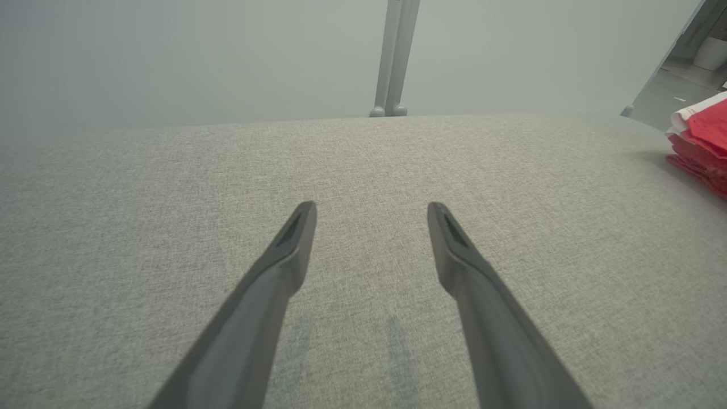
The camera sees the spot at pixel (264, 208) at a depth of 19.6cm.
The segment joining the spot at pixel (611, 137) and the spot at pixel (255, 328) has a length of 50.3cm.
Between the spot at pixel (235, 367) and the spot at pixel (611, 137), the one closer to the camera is the spot at pixel (235, 367).
